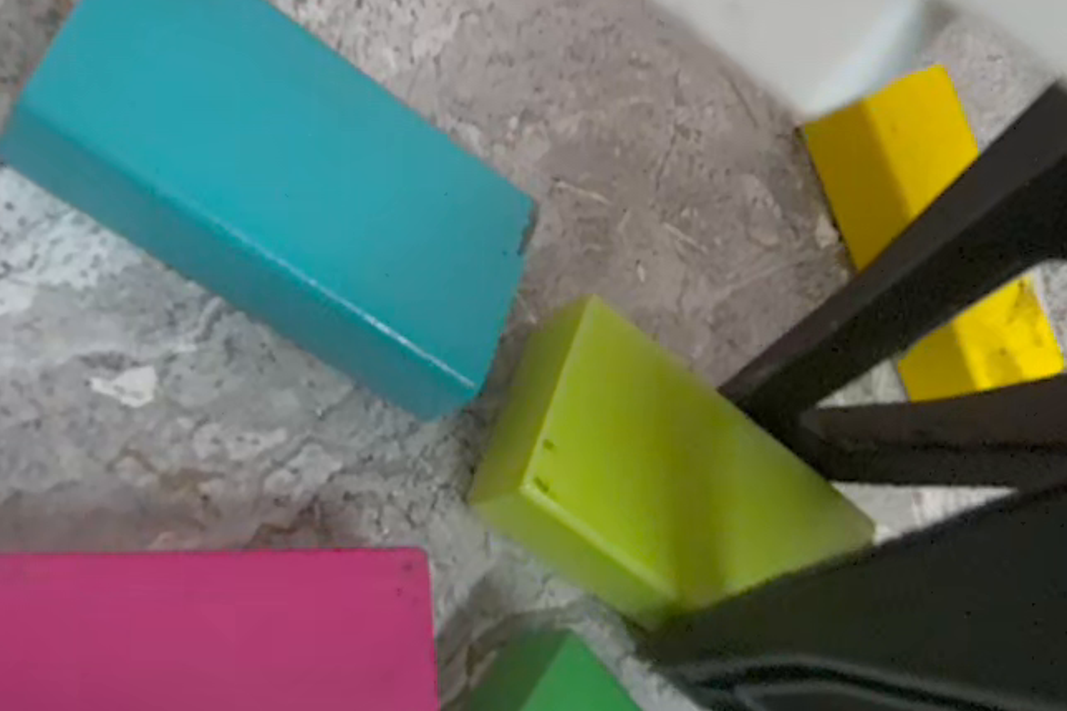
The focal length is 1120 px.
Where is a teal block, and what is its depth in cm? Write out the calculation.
Pixel: (194, 121)
Endpoints: (62, 29), (506, 316)
Span in the image = sqrt((506 - 62)^2 + (316 - 29)^2) = 529 px
Real span ≈ 5.8 cm
Distance from the camera = focal length * real span / span in the image = 1120 * 5.8 / 529 = 12.3 cm
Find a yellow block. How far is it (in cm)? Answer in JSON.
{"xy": [890, 171], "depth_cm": 19.4}
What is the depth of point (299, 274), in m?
0.126
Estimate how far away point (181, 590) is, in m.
0.110
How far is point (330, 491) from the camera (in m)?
0.138
